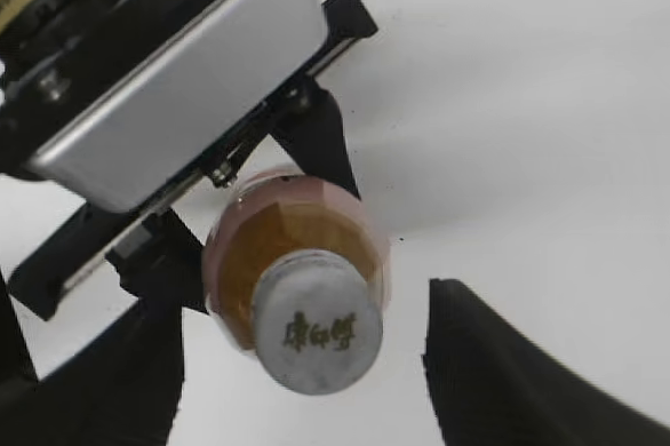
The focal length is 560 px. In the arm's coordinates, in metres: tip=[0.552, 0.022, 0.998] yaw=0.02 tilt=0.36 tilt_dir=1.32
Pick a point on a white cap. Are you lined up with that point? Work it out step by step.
White cap: pixel (318, 323)
Where the gripper would land: (309, 324)
Gap right in the picture ≈ -0.001 m
Gap up in the picture ≈ 0.006 m
Picture right, in the arm's axes = (cos(yaw), sin(yaw)) = (cos(0.02), sin(0.02)) = (1.000, 0.020)
Picture up, in the arm's axes = (-sin(yaw), cos(yaw)) = (-0.020, 1.000)
Move = gap right × picture right + gap up × picture up = -0.001 × (1.000, 0.020) + 0.006 × (-0.020, 1.000) = (-0.001, 0.006) m
Target = tip + move = (0.552, 0.022) + (-0.001, 0.006) = (0.551, 0.028) m
Distance to move = √((-0.001)² + 0.006²) = 0.006 m
Lined up (within 0.02 m)? 0.006 < 0.02, so yes
